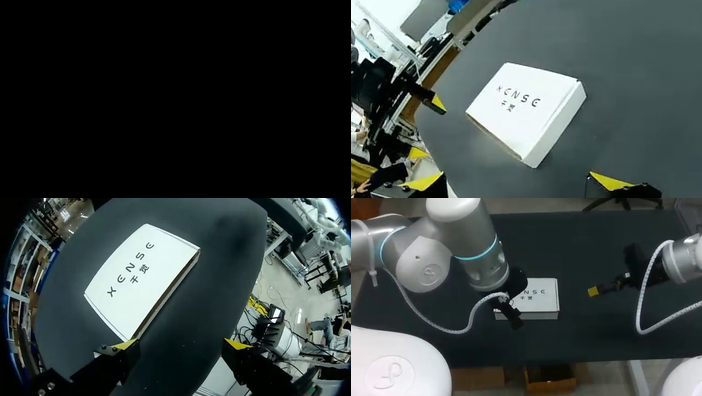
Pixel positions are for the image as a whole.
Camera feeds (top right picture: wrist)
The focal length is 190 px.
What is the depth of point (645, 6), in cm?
31.5
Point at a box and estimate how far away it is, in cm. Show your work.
Pixel: (525, 111)
Edge pixels: (500, 140), (553, 72)
Apparent size = √((553 - 500)² + (140 - 72)²) = 86 px
Actual size ≈ 13.5 cm
Depth = focal length · actual size / apparent size = 190 · 13.5 / 86 = 29.8 cm
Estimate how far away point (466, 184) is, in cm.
32.0
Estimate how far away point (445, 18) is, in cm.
236.3
